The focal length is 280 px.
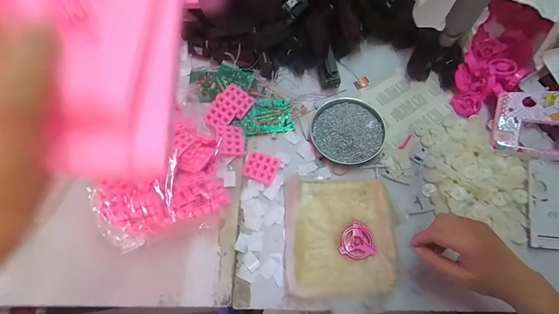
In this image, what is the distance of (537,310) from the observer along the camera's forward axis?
0.976ft

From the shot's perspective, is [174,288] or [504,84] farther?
[504,84]

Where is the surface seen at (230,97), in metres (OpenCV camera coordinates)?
(-0.094, -0.115, 0.554)

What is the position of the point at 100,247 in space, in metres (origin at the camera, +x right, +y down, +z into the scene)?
(-0.291, 0.148, 0.470)

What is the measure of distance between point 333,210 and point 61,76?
397 mm

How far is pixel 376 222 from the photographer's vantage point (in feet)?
1.430

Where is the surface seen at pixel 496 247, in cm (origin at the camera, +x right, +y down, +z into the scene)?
(24.6, 10.3, 30.7)

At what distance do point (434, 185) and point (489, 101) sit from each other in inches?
7.91

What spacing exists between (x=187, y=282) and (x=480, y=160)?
0.533 meters

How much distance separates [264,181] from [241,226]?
3.43 inches

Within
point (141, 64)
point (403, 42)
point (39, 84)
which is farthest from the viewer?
point (403, 42)

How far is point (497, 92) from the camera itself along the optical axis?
0.504m

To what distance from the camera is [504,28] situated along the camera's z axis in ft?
1.851

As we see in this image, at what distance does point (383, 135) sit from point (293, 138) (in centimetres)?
16.7

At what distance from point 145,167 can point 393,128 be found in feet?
1.593

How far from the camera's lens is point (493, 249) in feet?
0.998

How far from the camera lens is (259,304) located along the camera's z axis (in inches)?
17.03

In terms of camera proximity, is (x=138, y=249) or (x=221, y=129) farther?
(x=221, y=129)

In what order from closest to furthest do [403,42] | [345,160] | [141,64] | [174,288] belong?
1. [141,64]
2. [174,288]
3. [345,160]
4. [403,42]

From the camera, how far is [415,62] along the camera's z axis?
56.9cm

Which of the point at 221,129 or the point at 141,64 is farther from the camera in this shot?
the point at 221,129

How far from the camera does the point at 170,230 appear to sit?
1.479 feet

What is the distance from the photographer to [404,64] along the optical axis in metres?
0.591
